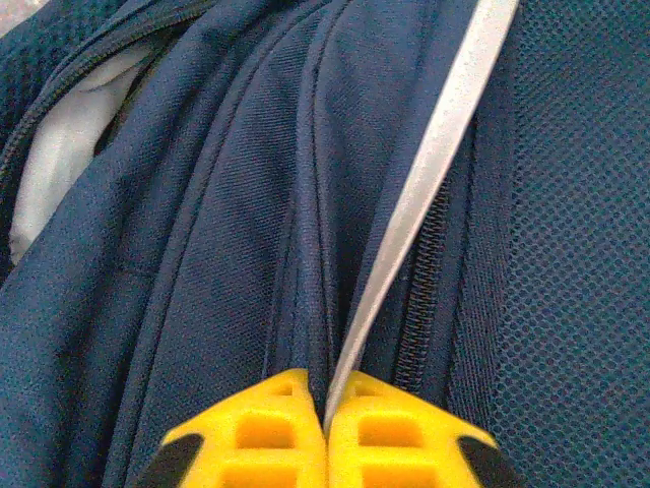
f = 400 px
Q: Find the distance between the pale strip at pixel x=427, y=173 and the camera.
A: 7.9 cm.
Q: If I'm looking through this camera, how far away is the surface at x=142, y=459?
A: 10.3 cm.
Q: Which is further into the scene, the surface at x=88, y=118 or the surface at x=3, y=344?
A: The surface at x=88, y=118.
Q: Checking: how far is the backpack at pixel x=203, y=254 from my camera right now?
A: 11.4 cm.
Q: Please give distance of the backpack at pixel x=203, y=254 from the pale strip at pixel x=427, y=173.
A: 6.8 cm.
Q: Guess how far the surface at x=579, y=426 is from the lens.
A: 9.4 cm.
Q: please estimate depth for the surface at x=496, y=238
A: 10.2 cm.
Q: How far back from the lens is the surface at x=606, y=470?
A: 9.2 cm.
